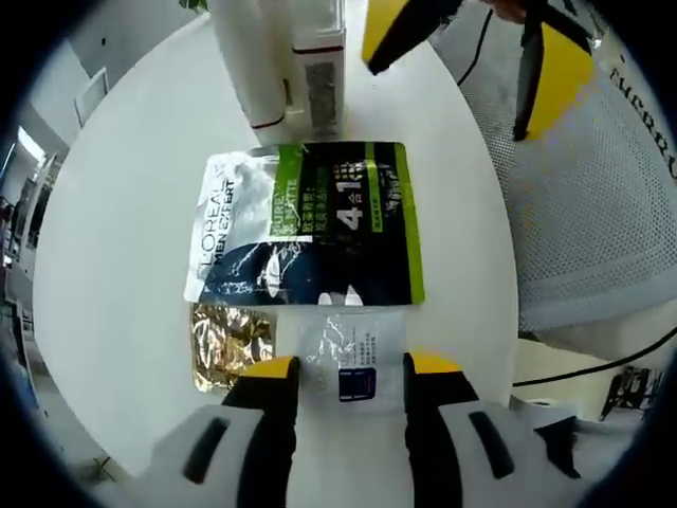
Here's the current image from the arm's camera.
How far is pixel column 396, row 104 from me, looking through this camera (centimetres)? roughly 17.5cm
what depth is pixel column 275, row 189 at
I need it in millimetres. roughly 144mm
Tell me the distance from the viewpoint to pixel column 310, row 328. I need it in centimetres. roughly 12.6cm
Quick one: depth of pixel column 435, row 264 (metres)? roughly 0.137m
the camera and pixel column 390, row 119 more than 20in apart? nope
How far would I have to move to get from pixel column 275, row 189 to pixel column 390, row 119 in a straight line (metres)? roughly 0.119m
